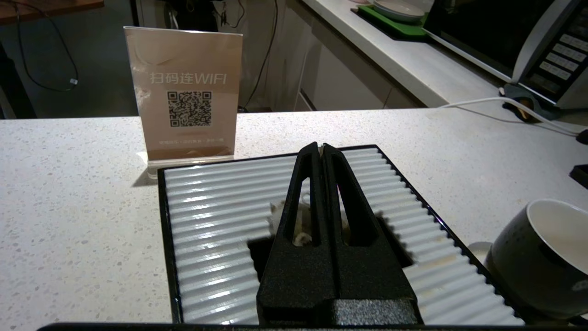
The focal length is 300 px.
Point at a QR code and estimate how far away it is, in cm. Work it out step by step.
Pixel: (189, 102)
Edge pixels: (168, 108), (211, 108)
Apparent size = 211 - 168 = 43 px
Real size: about 4.3 cm
Depth = focal length * real size / apparent size = 300 * 4.3 / 43 = 30.0 cm
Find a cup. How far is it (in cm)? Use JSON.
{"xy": [535, 263], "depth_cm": 24.7}
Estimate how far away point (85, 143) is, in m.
0.358
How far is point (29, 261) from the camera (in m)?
0.243
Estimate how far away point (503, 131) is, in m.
0.589
